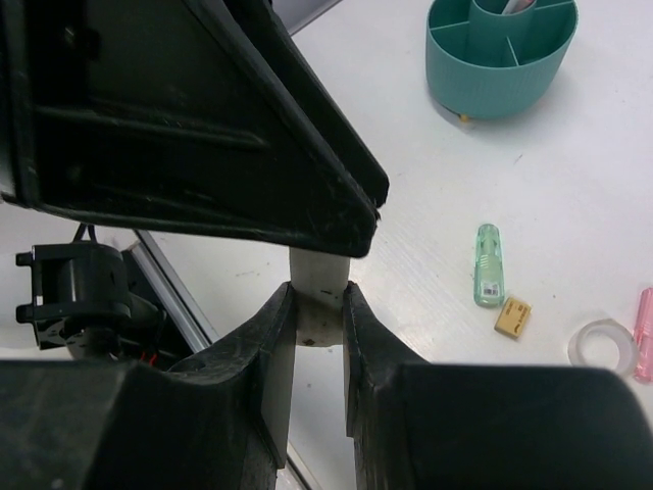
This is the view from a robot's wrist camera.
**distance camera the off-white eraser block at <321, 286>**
approx. 13 centimetres

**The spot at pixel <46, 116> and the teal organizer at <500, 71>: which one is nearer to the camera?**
the spot at pixel <46, 116>

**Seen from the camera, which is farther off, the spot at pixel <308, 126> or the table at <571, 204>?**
the table at <571, 204>

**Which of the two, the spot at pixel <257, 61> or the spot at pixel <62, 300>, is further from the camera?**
the spot at pixel <62, 300>

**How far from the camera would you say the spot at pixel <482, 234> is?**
approx. 41 centimetres

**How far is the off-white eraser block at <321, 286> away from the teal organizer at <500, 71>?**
approx. 35 centimetres

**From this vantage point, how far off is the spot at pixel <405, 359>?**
approx. 8 centimetres

